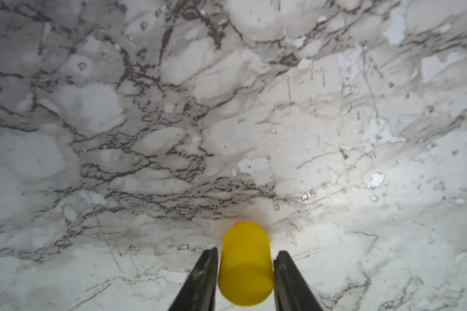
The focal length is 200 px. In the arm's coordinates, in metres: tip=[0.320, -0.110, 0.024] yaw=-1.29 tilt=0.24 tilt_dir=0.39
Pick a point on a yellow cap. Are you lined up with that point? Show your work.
Yellow cap: pixel (245, 274)
Where the gripper would land: (243, 258)
Gap right in the picture ≈ 0.001 m
Gap up in the picture ≈ 0.003 m
Picture right, in the arm's axes = (cos(yaw), sin(yaw)) = (cos(-1.29), sin(-1.29)) = (0.277, -0.961)
Picture up, in the arm's axes = (-sin(yaw), cos(yaw)) = (0.961, 0.277)
Move = gap right × picture right + gap up × picture up = 0.001 × (0.277, -0.961) + 0.003 × (0.961, 0.277) = (0.003, 0.000) m
New position = tip + move = (0.320, -0.110) + (0.003, 0.000) = (0.323, -0.110) m
Distance to move = √(0.003² + 0.000²) = 0.003 m
Lined up (within 0.02 m)? 0.003 < 0.02, so yes
